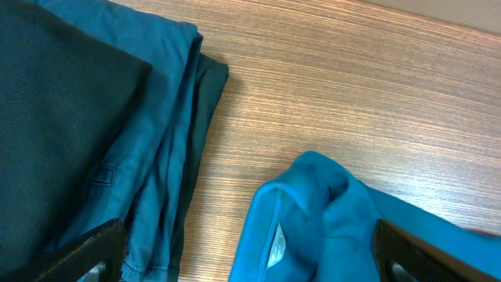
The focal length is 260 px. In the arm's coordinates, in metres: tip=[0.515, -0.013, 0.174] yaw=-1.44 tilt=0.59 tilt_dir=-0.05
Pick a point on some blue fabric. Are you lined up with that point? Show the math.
Blue fabric: at (135, 184)
Spot straight below the gripper: (229, 192)
Error right in the image ≈ -0.074 m
Error up in the image ≈ 0.013 m
Image right, in the arm's axes = (cos(yaw), sin(yaw)) = (cos(-1.44), sin(-1.44)) = (0.130, -0.991)
Image up, in the arm's axes = (-sin(yaw), cos(yaw)) = (0.991, 0.130)
Move = error right × image right + error up × image up = -0.074 × (0.130, -0.991) + 0.013 × (0.991, 0.130) = (0.003, 0.075) m
Target = tip + move = (0.515, -0.013) + (0.003, 0.075) = (0.518, 0.062) m
Length of the move = √(0.003² + 0.075²) = 0.075 m
Lined up (within 0.02 m)? 0.075 ≥ 0.02, so no
